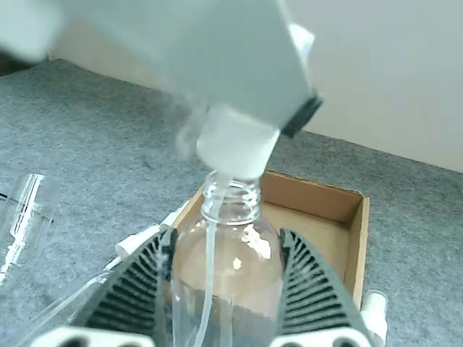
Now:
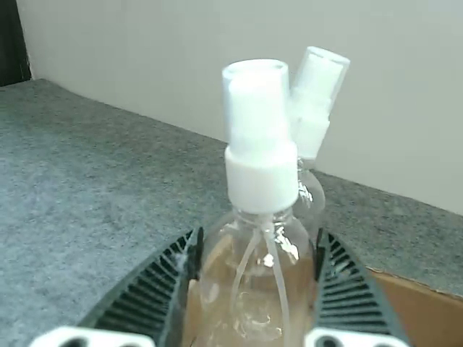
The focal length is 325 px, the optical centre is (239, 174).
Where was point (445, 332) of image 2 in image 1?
[335, 207]
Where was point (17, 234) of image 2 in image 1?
[92, 175]
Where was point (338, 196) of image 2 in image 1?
[294, 142]
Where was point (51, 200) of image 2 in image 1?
[105, 154]
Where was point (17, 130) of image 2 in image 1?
[59, 106]
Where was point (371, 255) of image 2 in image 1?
[309, 176]
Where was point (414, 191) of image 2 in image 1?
[345, 135]
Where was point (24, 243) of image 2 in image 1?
[98, 180]
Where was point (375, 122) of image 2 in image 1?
[317, 89]
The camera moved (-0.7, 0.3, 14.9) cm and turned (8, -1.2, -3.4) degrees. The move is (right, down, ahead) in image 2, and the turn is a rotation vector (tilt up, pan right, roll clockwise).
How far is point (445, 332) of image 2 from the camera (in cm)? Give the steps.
Same point in image 1: (335, 207)
Lens distortion: small
With the camera's turn undone = (335, 207) rotated by (-8, 1.2, 3.4) degrees = (341, 260)
Disparity in x = 341 - 445 = -104 px
Pixels from centre = 341 - 239 = 102 px
Depth = (focal length * move right - pixels from centre * move ahead) / disparity = (325 * (-0.7) - 102 * 14.9) / (-104) = (-227.5 - 1519.8) / (-104) = -1747.3 / (-104) = 16.8 cm
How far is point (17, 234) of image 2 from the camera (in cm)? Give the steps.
Same point in image 1: (92, 175)
Lens distortion: small
With the camera's turn undone = (92, 175) rotated by (-8, 1.2, 3.4) degrees = (98, 212)
Disparity in x = 98 - 17 = 81 px
Pixels from centre = 98 - 239 = -141 px
Depth = (focal length * move right - pixels from centre * move ahead) / disparity = (325 * (-0.7) - (-141) * 14.9) / 81 = (-227.5 - (-2100.9)) / 81 = 1873.4 / 81 = 23.1 cm
